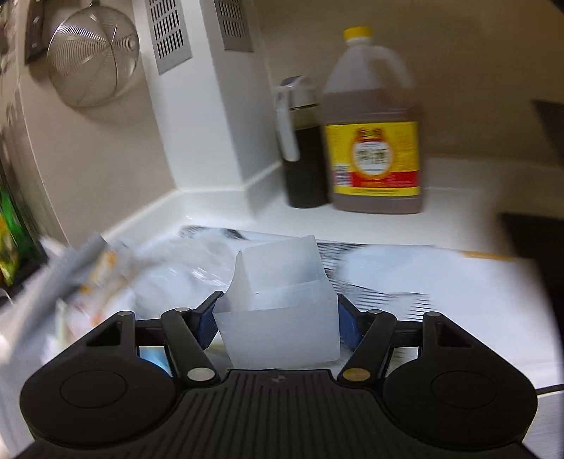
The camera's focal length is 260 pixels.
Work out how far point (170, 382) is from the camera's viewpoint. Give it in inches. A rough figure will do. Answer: 2 inches.
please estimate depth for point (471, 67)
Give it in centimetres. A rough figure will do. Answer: 25 centimetres.
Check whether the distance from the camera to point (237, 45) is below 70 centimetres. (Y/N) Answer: Y.
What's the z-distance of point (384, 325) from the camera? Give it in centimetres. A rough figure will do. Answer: 8 centimetres.
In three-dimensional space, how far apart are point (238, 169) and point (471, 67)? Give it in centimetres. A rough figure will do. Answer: 40 centimetres.
